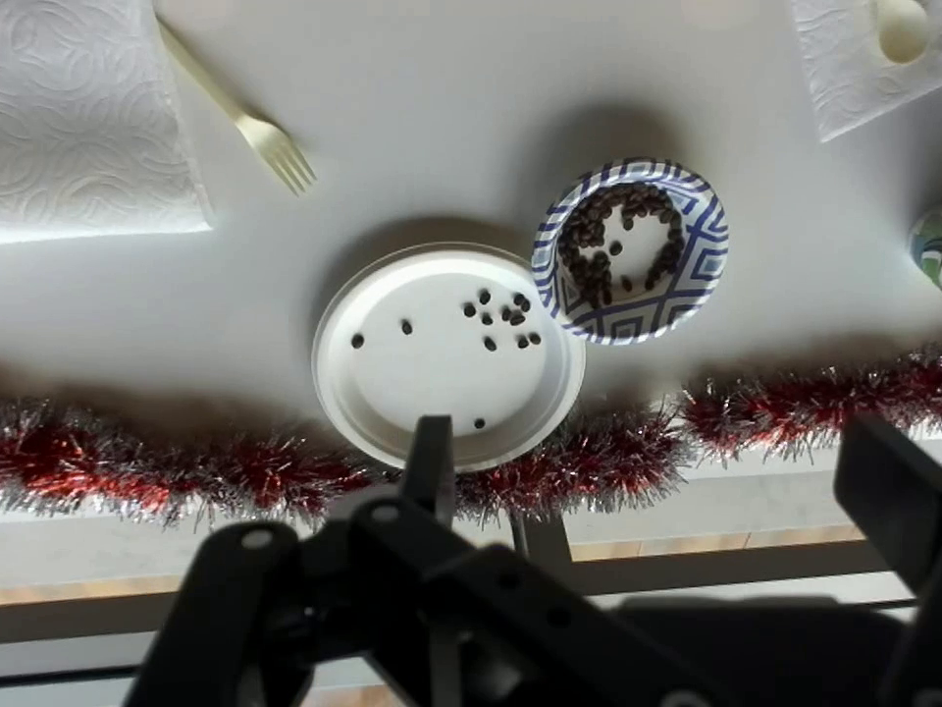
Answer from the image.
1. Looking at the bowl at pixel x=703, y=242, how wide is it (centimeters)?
Best guess: 14.8 centimeters.
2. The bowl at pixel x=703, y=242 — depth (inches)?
The camera is 21.8 inches from the bowl at pixel x=703, y=242.
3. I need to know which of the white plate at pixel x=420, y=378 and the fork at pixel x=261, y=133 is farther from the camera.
The white plate is further away.
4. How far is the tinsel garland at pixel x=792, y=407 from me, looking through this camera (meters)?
Depth: 0.649 meters.
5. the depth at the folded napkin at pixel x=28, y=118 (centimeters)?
The folded napkin at pixel x=28, y=118 sits about 47.0 centimeters away.
